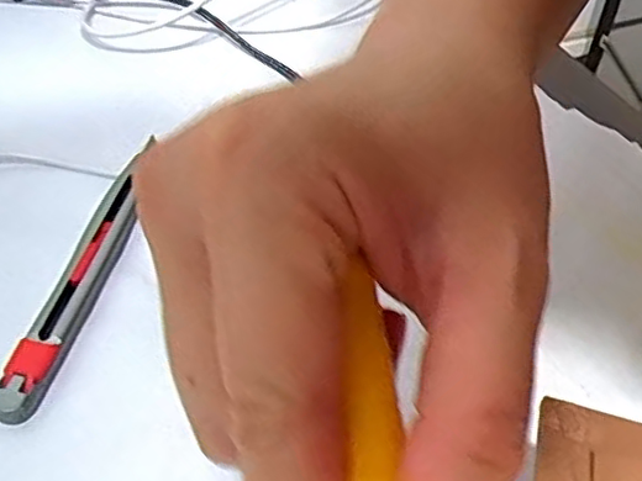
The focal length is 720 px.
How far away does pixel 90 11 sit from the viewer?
0.45 meters

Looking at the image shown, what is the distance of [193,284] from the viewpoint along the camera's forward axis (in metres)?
0.13

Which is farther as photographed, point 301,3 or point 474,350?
point 301,3

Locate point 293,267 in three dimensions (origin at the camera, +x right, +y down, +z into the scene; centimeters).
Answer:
(-0.4, 0.4, 11.7)

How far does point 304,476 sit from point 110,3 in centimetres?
40.8

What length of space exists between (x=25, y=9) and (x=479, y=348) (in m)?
0.42

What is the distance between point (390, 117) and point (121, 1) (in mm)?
374

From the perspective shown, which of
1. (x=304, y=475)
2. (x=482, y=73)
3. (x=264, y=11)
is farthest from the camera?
(x=264, y=11)

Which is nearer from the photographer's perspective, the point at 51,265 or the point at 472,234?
the point at 472,234

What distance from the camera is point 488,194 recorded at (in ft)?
0.44

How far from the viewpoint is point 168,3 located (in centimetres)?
45.2

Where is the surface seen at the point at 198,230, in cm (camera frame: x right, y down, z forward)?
(-2.2, -0.2, 12.8)

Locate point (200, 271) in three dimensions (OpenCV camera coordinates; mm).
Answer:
(-21, 6, 130)

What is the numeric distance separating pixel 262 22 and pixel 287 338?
379 mm

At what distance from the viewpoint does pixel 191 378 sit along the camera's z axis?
131 mm

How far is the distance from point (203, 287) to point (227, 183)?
2.2cm

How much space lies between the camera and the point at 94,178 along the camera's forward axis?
1.151 feet

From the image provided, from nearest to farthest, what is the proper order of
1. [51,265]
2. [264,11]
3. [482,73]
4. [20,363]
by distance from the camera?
[482,73] → [20,363] → [51,265] → [264,11]

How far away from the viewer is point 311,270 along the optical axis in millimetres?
118

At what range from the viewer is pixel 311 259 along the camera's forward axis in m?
0.12

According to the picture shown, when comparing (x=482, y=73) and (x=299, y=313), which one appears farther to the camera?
(x=482, y=73)

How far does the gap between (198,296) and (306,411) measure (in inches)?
1.18

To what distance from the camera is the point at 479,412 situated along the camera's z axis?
0.393 ft
